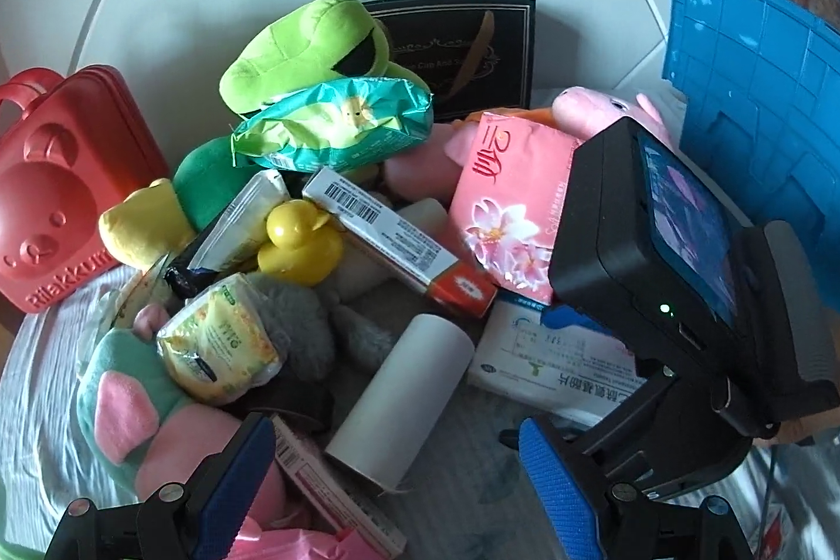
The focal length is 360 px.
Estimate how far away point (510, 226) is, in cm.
21.7
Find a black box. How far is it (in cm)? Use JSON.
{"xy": [464, 51], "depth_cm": 33.9}
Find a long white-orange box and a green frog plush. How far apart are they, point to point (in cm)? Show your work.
Long white-orange box: pixel (399, 245), depth ≈ 21.5 cm
Green frog plush: pixel (311, 58), depth ≈ 19.7 cm
Gap across the image ≈ 14.8 cm
Depth gap = 21.5 − 19.7 = 1.8 cm
Straight-line distance = √(gap across the image² + depth gap²) = √(14.8² + 1.8²) = 14.9 cm
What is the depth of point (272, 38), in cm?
19.3
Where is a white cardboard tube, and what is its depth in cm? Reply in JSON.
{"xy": [399, 398], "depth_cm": 19.1}
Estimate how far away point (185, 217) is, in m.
0.264
